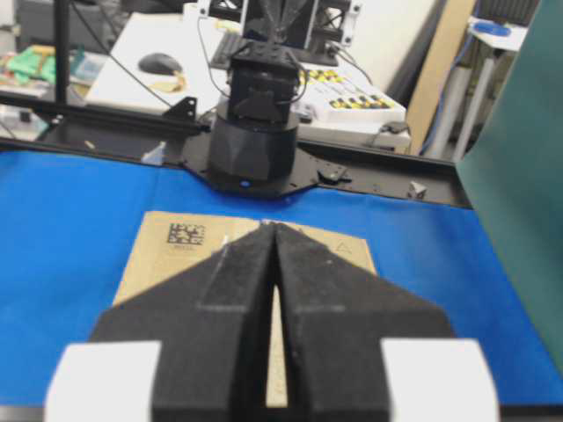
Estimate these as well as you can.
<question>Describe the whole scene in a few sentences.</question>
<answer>A dark gripper reaches in from the bottom of the view over a bright blue surface with a flat tan piece lying on it. Behind the surface stands a black robot base on a dark rail, with a cluttered white table carrying a keyboard and other equipment further back. A green panel fills the right edge.</answer>
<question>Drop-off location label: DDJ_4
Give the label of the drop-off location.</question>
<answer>The drop-off location is labelled DDJ_4.</answer>
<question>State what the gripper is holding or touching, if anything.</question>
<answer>The gripper doesn't appear to be holding anything.</answer>
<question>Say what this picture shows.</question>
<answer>It shows a robot workspace seen from above a gripper, with a flat tan piece on a blue surface and a black robot base behind it.</answer>
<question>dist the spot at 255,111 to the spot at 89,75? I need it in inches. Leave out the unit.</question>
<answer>99.8</answer>
